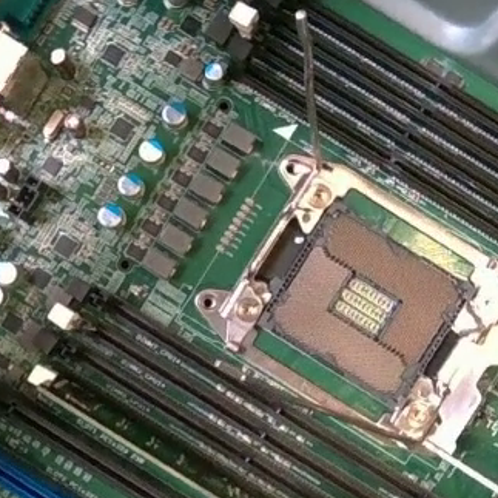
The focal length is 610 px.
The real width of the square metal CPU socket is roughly 59 mm.
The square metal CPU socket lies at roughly 215 mm from the camera.
